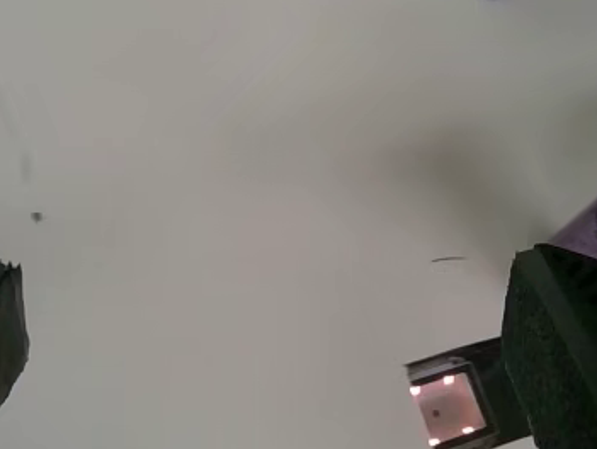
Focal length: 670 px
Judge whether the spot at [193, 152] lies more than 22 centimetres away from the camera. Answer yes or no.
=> Yes
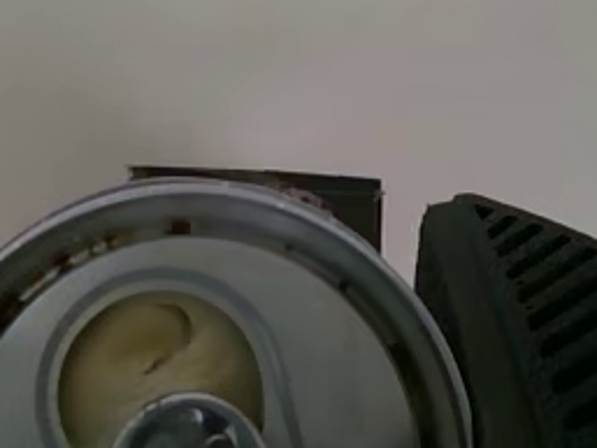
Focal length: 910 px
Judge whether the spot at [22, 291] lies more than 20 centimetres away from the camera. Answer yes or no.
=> No
